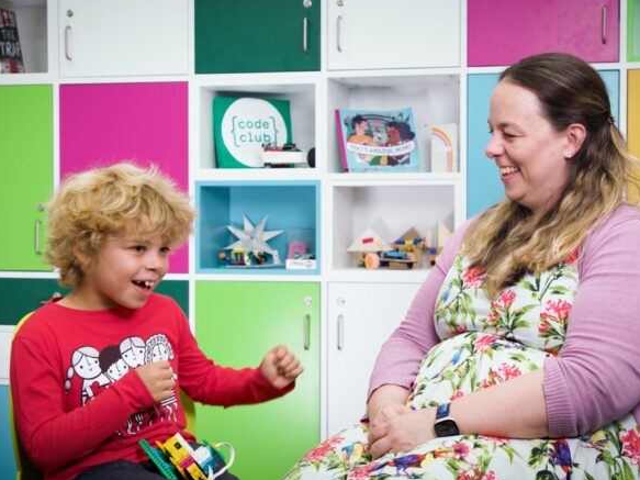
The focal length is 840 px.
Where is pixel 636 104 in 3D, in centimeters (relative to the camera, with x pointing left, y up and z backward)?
(-102, 44, -270)

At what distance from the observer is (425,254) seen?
10.2 ft

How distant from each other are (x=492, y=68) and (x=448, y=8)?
0.82 ft

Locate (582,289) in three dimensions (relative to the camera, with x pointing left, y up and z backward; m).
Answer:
(-0.47, -0.09, -1.50)

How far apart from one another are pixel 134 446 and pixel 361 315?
4.66 feet

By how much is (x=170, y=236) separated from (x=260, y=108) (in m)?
1.60

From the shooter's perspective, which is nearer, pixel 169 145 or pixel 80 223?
pixel 80 223

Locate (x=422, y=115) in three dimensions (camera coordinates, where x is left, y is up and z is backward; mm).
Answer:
(-388, 472, -3190)

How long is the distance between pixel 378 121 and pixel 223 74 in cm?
58

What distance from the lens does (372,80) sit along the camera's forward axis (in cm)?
300

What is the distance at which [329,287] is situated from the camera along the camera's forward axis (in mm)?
2924

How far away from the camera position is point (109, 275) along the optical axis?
160 centimetres

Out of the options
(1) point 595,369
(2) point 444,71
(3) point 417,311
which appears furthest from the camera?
(2) point 444,71

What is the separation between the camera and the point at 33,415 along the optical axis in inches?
57.6

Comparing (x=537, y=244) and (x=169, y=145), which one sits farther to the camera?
(x=169, y=145)

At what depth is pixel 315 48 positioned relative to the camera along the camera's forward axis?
2.90 metres

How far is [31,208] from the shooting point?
313cm

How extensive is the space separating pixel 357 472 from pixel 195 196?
1.77m

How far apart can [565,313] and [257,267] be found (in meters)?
1.69

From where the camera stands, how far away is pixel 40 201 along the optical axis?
10.2ft

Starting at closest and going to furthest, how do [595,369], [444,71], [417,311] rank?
[595,369] < [417,311] < [444,71]

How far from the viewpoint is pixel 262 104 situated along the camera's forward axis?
3187 millimetres

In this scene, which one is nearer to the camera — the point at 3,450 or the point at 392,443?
the point at 392,443
